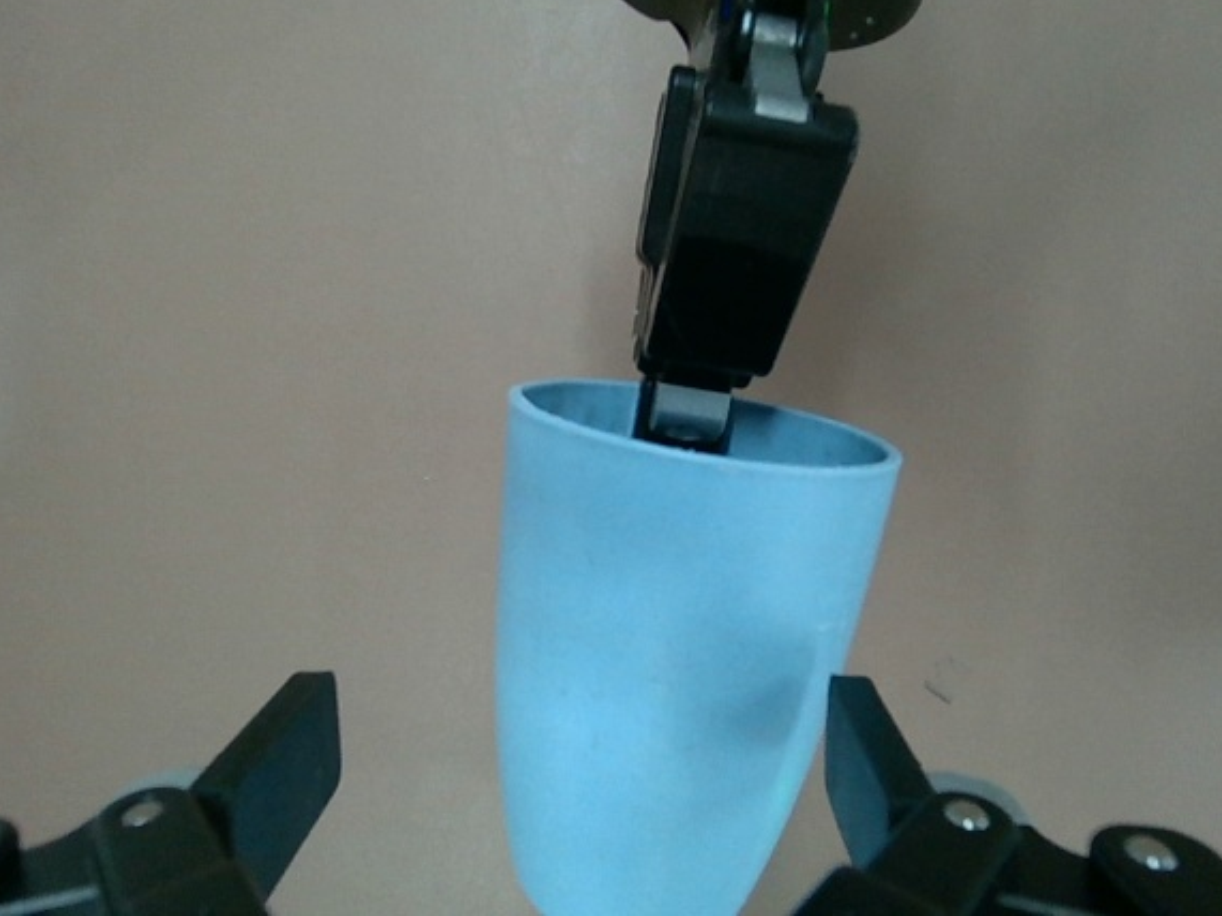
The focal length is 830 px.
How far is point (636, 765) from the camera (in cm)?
17.3
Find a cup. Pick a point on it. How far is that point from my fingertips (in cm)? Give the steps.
Where the fingertips would meet: pixel (581, 725), depth: about 16.4 cm
Cup: pixel (681, 589), depth: about 16.4 cm
Forward = object depth - fingertip depth = 16.4 - 16.4 = 0.0 cm
Right of the fingertips: about 2.0 cm
Down from the fingertips: about -2.7 cm
Distance = sqrt(forward^2 + right^2 + down^2) = sqrt(0.0^2 + 2.0^2 + (-2.7)^2) = 3.4 cm
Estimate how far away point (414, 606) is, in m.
0.49
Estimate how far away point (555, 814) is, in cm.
18.3
